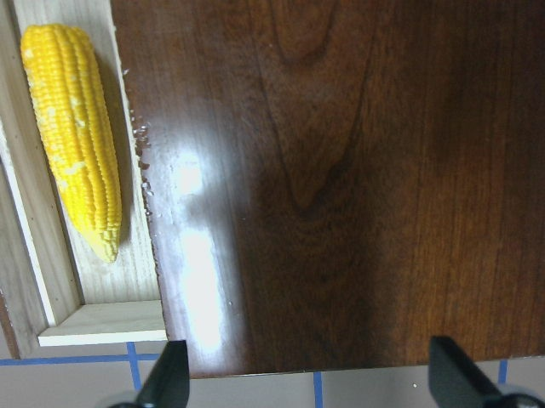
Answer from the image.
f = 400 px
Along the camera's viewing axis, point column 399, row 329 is 26 centimetres out.
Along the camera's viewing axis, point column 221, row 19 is 22 centimetres out.
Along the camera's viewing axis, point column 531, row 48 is 22 centimetres out.
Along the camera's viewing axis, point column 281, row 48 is 22 centimetres out.
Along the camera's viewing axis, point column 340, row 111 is 23 centimetres out.
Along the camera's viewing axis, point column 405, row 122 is 23 centimetres out.
